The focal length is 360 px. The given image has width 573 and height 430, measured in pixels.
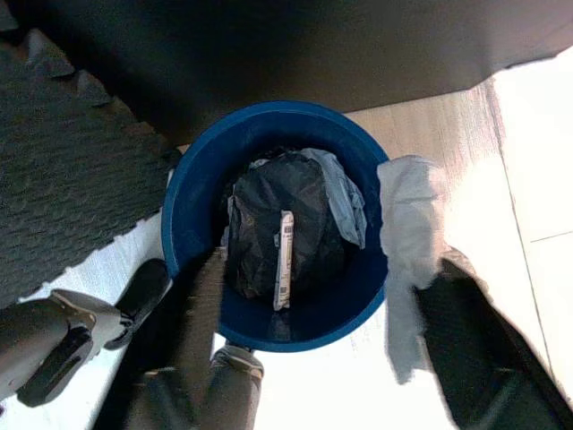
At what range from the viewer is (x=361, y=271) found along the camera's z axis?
0.540 meters

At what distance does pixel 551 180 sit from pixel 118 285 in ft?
2.904

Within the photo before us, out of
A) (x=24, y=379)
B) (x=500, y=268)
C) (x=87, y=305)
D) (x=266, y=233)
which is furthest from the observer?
(x=500, y=268)

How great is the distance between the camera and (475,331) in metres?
0.073

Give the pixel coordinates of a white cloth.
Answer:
(408, 242)

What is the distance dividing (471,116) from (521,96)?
125 mm

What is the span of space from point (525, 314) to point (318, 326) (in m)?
0.482

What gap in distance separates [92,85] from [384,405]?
2.256ft

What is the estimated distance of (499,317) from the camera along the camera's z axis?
74 mm

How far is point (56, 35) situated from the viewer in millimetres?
293

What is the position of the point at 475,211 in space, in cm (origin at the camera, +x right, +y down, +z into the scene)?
(37.9, 0.2, 72.7)

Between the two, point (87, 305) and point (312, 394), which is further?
point (312, 394)

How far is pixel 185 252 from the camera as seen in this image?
464 mm

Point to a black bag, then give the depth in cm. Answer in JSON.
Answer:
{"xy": [309, 202], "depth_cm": 54.4}

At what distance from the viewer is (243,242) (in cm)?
56.1

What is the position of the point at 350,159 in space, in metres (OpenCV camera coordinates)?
(0.093, -0.075, 0.534)

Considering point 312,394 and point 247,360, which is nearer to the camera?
point 247,360

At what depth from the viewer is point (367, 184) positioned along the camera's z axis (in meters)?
0.535

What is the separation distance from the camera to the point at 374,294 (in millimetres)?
457
